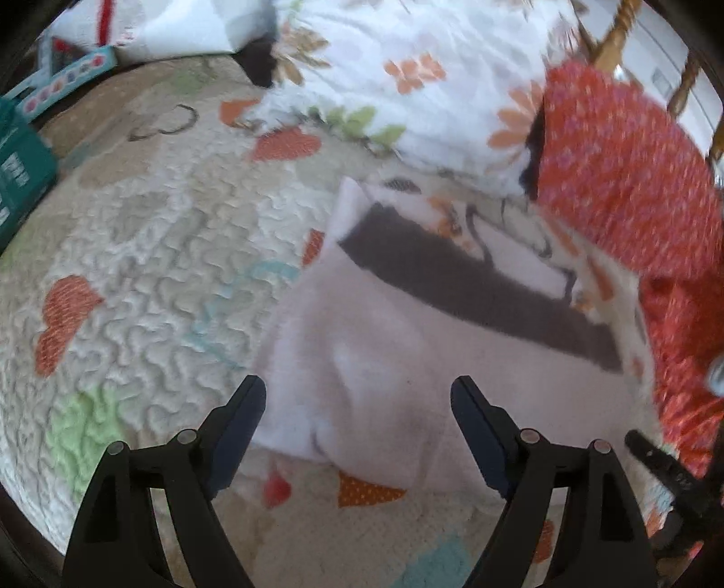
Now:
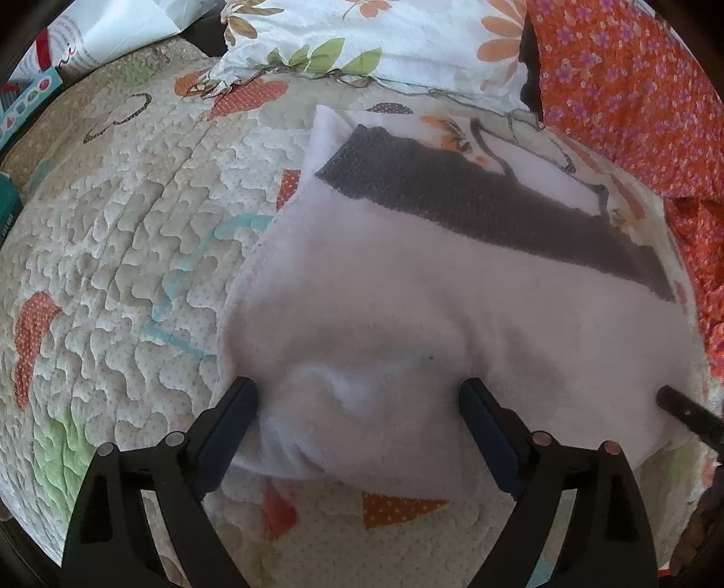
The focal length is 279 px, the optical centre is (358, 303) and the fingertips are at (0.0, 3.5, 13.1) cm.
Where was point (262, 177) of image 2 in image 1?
[293, 232]
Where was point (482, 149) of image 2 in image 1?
[470, 234]
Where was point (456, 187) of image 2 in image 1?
[441, 269]
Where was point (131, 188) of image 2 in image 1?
[179, 210]
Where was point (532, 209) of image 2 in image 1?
[499, 291]
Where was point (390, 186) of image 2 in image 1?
[390, 261]
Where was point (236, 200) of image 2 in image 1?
[270, 247]
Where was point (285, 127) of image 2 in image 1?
[315, 186]
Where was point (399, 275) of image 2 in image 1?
[386, 333]
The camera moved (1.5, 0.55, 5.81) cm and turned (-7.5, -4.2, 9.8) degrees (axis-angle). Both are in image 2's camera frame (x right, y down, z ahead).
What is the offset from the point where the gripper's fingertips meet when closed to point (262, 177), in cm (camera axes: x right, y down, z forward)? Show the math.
In image 1: (293, 232)
Lens distortion: too large to triangulate
Estimated depth ≈ 18.0 cm
Right of the camera ≈ -7.0 cm
Down from the camera ≈ -9.2 cm
Offset = (right, down, depth) - fingertips = (-7.0, -9.2, 18.0) - (0.0, 3.5, 13.1) = (-7.0, -12.7, 4.9) cm
Is that point where the fingertips would close? no
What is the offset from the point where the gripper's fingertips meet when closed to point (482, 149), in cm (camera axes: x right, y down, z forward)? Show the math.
In image 1: (470, 234)
Lens distortion: too large to triangulate
Estimated depth ≈ 21.0 cm
Right of the camera ≈ 11.4 cm
Down from the camera ≈ -14.2 cm
Offset = (right, down, depth) - fingertips = (11.4, -14.2, 21.0) - (0.0, 3.5, 13.1) = (11.4, -17.7, 7.9) cm
Is that point where the fingertips would close? no
